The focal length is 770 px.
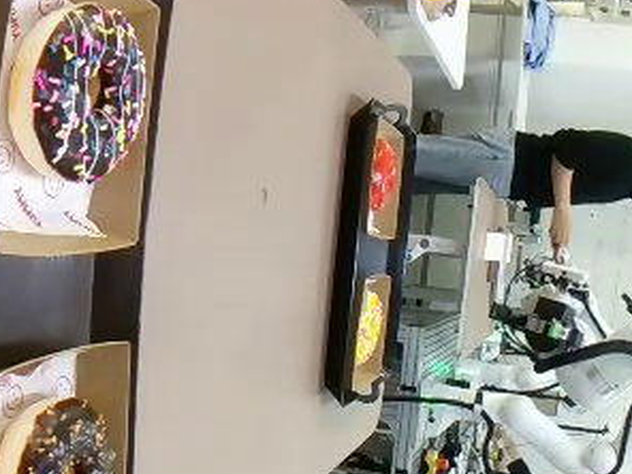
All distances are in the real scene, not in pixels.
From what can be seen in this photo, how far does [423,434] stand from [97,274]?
2.239m

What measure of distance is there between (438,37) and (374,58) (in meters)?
0.562

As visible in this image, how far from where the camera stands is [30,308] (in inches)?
16.21

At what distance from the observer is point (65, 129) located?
0.369 m

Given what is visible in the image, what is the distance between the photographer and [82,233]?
0.425 meters

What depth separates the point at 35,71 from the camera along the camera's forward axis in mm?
352

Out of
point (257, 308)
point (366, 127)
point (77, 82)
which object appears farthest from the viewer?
point (366, 127)

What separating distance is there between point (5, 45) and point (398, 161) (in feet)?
2.538

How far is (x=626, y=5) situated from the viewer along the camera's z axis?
4542mm

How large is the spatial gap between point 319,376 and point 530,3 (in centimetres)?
348.3

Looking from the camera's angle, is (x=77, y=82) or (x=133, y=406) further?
(x=133, y=406)

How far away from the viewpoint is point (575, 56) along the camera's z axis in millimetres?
4460

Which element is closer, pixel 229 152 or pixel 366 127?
pixel 229 152

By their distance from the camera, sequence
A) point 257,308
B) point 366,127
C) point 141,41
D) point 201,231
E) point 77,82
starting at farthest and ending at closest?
point 366,127, point 257,308, point 201,231, point 141,41, point 77,82

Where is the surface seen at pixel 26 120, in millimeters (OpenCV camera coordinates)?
(-139, -59, 353)

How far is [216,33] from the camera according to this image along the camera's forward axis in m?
0.599

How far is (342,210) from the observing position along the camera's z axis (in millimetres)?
944

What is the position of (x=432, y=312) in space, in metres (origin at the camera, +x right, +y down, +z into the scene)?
(0.442, 0.285, 2.910)

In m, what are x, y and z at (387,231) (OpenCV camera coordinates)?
(0.097, -0.008, 1.049)

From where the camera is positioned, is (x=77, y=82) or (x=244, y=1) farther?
(x=244, y=1)

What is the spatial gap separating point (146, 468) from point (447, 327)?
7.847 ft

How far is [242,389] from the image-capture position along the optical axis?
0.711 metres

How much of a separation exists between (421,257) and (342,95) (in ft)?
6.624
